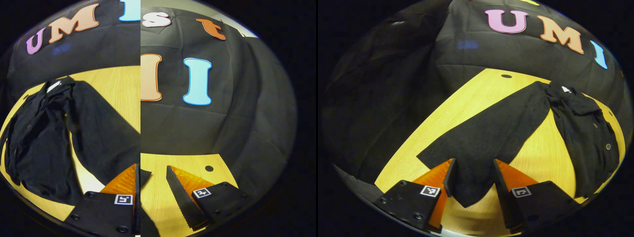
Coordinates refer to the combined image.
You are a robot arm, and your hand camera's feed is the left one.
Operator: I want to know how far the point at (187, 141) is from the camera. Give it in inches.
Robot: 25.1
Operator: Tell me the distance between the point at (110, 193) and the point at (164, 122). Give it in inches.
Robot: 22.5
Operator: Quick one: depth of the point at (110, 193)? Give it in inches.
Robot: 2.3
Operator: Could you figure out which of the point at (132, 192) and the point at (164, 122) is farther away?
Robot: point at (164, 122)
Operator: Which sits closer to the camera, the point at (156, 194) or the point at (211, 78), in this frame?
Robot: point at (156, 194)
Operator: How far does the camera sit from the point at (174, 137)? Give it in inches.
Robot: 25.0
